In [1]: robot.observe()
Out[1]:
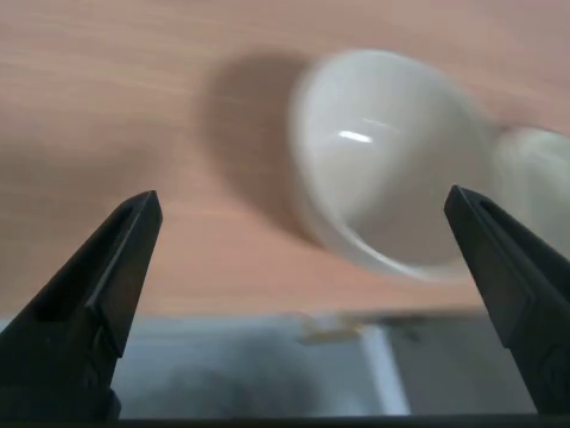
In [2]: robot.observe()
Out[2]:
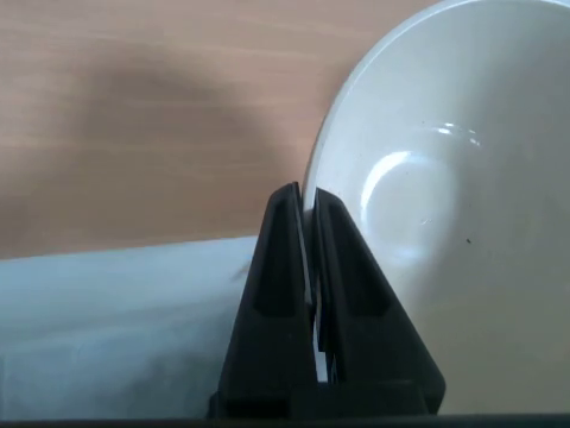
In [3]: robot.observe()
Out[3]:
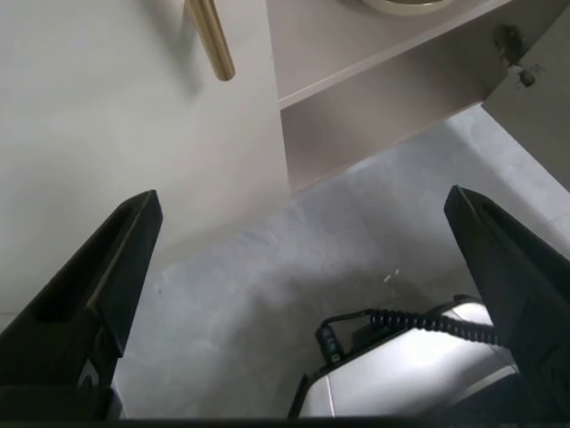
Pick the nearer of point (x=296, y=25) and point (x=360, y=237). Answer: point (x=296, y=25)
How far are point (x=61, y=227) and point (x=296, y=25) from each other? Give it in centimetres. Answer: 27.9
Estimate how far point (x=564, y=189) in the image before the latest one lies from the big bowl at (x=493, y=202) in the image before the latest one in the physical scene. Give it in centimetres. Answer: 2.7
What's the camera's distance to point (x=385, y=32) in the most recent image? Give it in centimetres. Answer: 37.3
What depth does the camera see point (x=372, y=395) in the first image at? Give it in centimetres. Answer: 100.3
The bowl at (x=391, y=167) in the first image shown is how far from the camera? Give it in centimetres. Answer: 26.4
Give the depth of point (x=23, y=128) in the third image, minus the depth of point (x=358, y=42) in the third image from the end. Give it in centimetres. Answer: -14.0
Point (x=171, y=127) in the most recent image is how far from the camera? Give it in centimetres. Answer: 24.9
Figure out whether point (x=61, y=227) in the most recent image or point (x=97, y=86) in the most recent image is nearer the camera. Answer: point (x=97, y=86) in the most recent image
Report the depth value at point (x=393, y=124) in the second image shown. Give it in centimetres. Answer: 15.4
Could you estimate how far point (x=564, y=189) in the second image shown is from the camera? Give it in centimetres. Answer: 16.2
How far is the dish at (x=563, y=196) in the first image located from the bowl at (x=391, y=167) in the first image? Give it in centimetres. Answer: 19.7
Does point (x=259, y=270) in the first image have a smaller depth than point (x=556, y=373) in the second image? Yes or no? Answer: no
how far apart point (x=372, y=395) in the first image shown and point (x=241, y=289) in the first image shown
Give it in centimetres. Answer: 94.3
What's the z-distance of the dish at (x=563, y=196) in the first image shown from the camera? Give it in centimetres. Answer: 34.9
